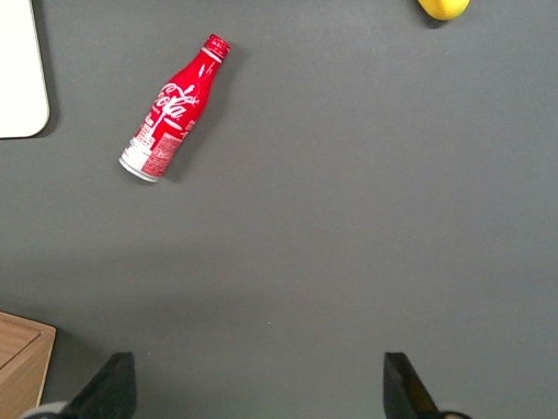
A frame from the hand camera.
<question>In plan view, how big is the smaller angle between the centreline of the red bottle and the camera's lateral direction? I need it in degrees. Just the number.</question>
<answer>55</answer>
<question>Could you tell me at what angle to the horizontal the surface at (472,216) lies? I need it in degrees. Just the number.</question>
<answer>0</answer>
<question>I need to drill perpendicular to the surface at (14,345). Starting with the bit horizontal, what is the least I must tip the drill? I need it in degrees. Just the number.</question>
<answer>5</answer>
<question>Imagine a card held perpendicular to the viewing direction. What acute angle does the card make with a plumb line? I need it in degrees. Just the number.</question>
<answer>78</answer>
